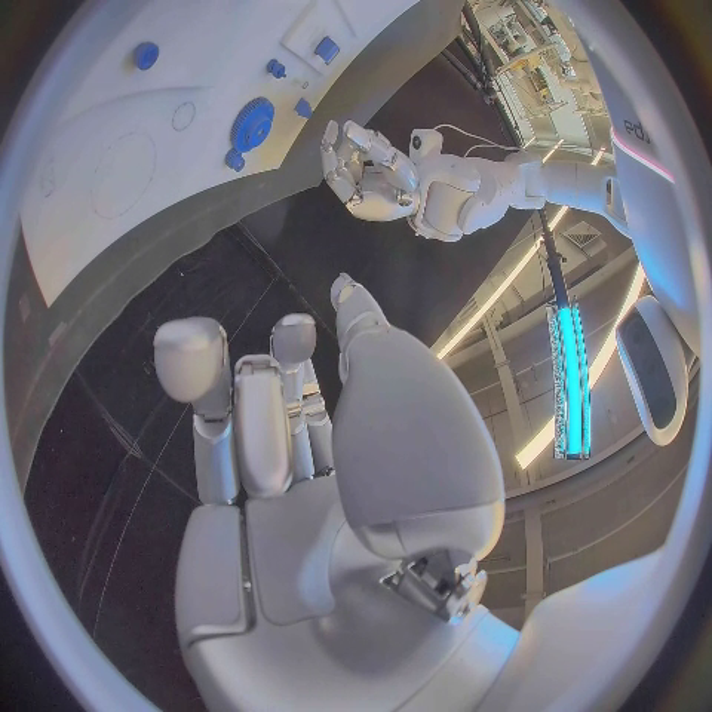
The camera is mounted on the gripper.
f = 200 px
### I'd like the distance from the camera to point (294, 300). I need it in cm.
90.2 cm

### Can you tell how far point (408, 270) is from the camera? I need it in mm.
1107 mm

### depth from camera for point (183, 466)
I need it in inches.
21.0 in

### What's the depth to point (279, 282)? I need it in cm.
86.1 cm

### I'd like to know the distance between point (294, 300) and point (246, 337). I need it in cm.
25.9 cm

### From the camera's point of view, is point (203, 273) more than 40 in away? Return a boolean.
false

